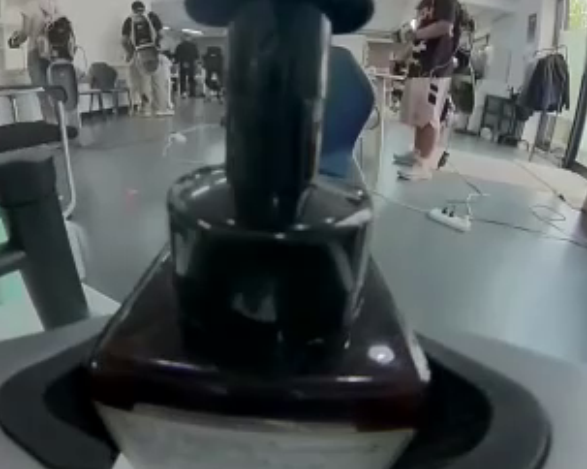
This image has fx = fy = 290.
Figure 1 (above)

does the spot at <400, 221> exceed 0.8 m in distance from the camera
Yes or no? yes
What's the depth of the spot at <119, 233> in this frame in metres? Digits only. 1.17
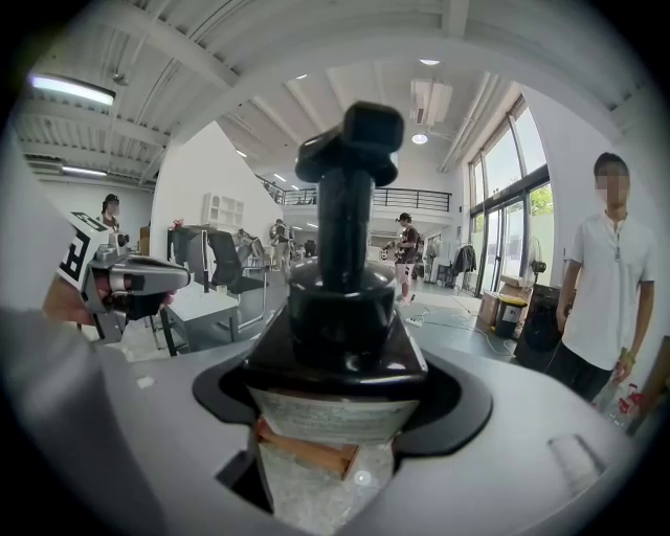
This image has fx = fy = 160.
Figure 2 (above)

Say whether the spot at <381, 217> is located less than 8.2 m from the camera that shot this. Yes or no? yes
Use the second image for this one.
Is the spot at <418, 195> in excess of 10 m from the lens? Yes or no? no
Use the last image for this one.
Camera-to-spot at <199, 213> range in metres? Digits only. 2.74
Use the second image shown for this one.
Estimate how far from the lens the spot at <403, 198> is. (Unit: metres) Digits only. 5.94
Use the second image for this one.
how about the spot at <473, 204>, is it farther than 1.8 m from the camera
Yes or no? yes
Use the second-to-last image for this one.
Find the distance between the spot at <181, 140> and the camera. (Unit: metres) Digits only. 2.64
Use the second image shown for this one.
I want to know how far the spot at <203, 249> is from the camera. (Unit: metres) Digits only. 1.86
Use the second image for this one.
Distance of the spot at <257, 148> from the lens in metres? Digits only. 6.73
